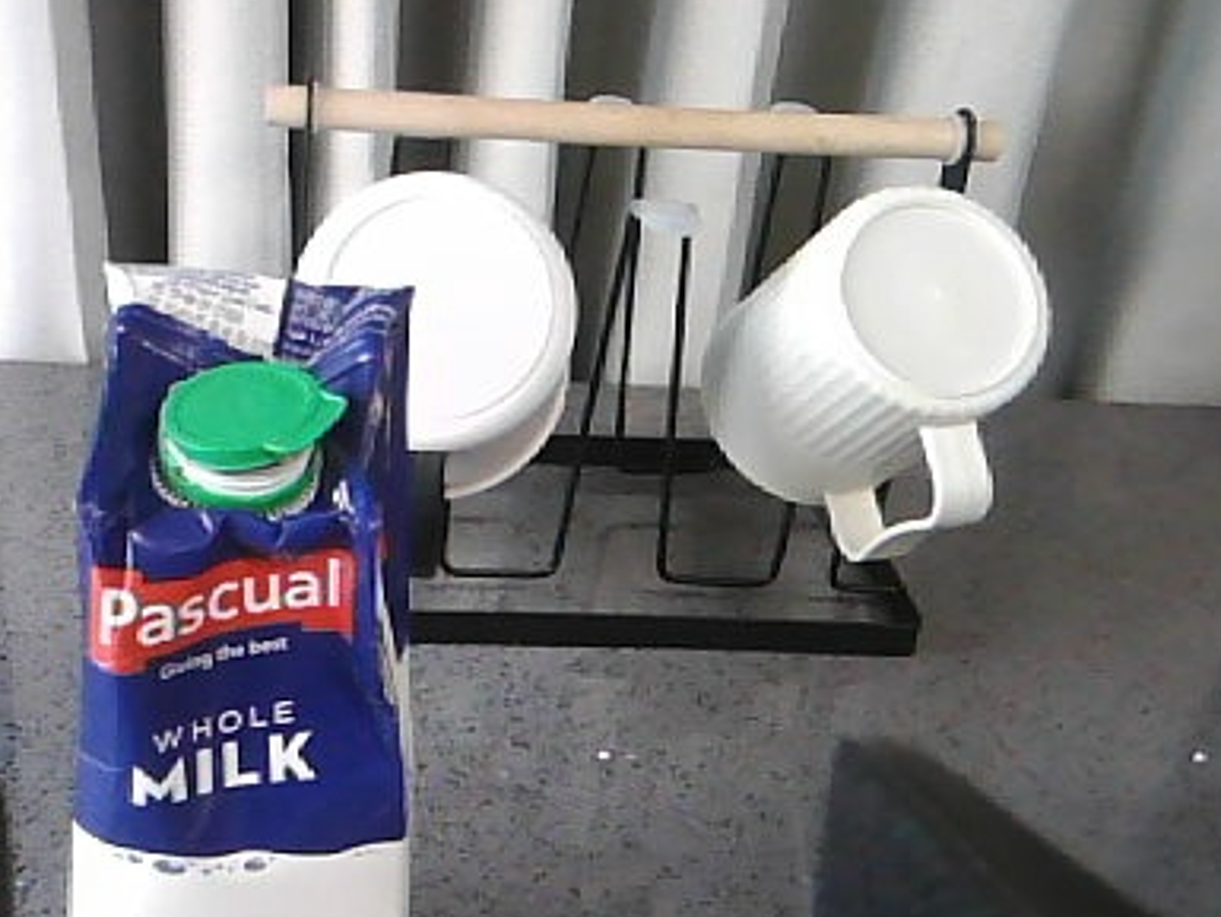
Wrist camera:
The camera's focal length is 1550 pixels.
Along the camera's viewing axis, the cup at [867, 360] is 17.9 inches out.
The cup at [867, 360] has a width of 4.5 inches.
